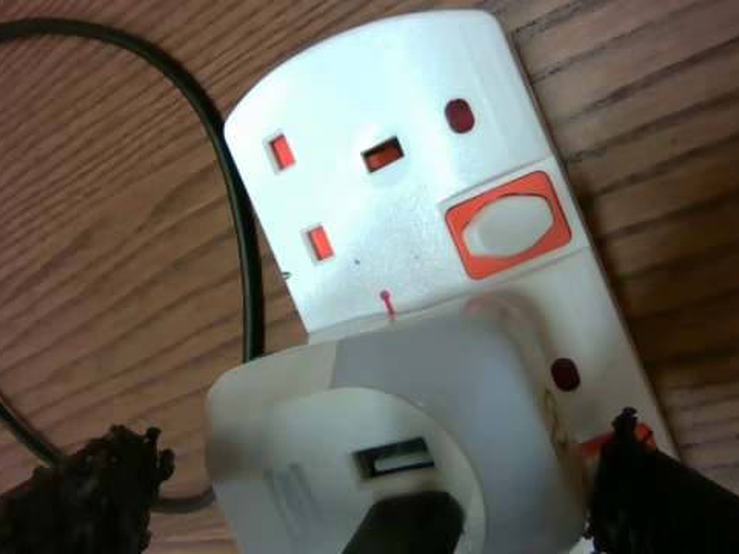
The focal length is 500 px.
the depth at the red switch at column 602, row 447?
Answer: The red switch at column 602, row 447 sits about 9.5 cm away.
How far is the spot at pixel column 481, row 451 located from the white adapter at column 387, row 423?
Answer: About 1.4 cm, straight-line.
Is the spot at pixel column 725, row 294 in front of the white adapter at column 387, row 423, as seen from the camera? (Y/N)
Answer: N
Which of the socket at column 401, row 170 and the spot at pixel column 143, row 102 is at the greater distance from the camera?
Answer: The spot at pixel column 143, row 102 is further.
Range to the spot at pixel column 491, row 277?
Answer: 9.8 cm or so.
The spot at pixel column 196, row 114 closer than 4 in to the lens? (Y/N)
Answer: N
